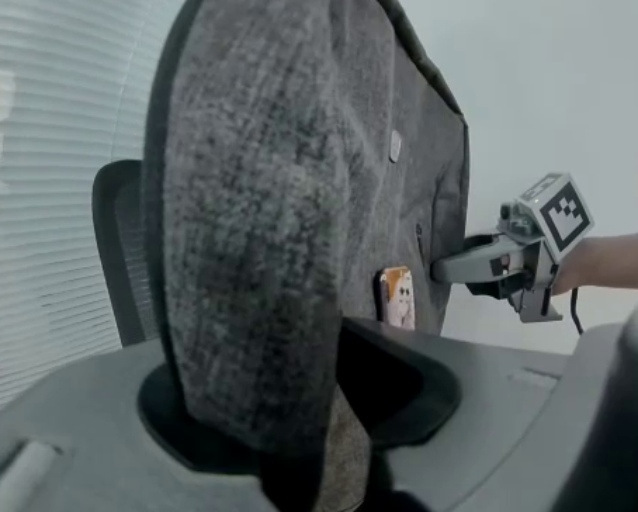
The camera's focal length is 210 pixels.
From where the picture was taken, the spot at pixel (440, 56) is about 32.6 centimeters away.
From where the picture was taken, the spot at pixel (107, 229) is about 23.0 centimeters away.
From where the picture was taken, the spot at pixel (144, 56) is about 19.0 centimeters away.
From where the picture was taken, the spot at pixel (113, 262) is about 23.8 centimeters away.
